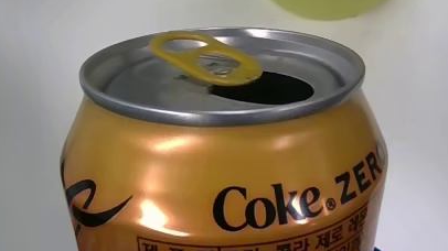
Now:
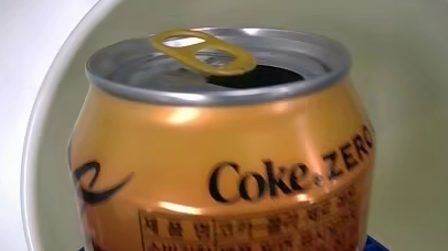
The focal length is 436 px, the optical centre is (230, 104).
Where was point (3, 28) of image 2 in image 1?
out of view
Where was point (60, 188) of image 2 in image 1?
out of view
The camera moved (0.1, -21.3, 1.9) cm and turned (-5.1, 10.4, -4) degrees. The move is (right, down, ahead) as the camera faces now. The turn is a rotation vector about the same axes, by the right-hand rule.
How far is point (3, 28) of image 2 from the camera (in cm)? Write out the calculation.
Match in image 1: out of view, so can't triangulate
Depth by eye ≈ 41.8 cm
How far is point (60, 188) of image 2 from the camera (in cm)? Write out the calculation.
Match in image 1: out of view, so can't triangulate
Depth by eye ≈ 19.2 cm
